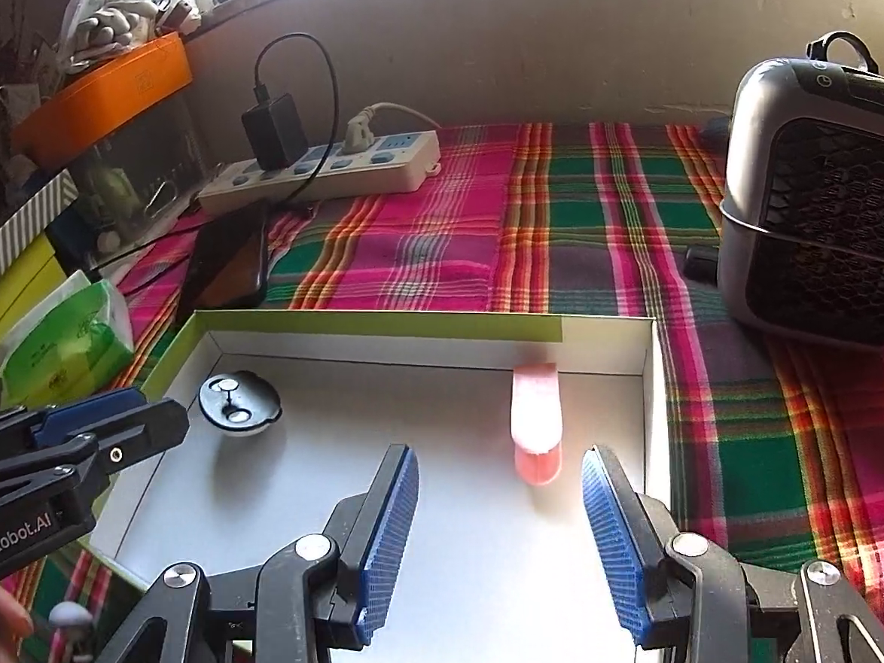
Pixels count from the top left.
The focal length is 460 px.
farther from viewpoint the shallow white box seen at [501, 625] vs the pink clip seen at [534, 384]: pink clip
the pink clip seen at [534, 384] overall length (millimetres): 47
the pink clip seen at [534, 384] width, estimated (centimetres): 1.8
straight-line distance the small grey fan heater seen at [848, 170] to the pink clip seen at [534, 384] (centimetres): 15.4
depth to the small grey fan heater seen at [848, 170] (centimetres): 13.3
